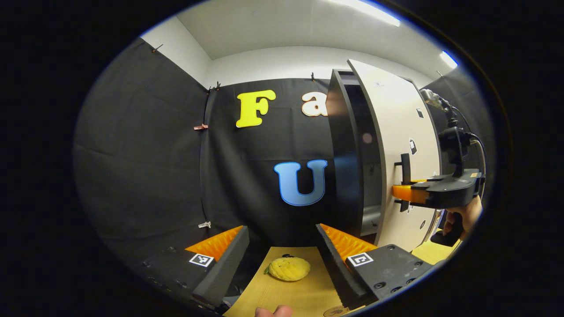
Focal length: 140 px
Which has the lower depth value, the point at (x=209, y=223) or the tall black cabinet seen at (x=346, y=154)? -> It looks like the tall black cabinet seen at (x=346, y=154) is nearer.
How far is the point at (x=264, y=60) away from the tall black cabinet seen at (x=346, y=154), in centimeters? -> Looks like 127.9 centimeters.
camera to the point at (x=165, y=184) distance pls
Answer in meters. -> The point at (x=165, y=184) sits about 0.525 meters away.
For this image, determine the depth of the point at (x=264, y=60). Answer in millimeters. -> 1036 millimeters, roughly.
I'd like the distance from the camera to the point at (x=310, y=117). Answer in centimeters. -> Depth: 87.0 centimeters.
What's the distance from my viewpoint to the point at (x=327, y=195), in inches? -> Looks like 31.0 inches.
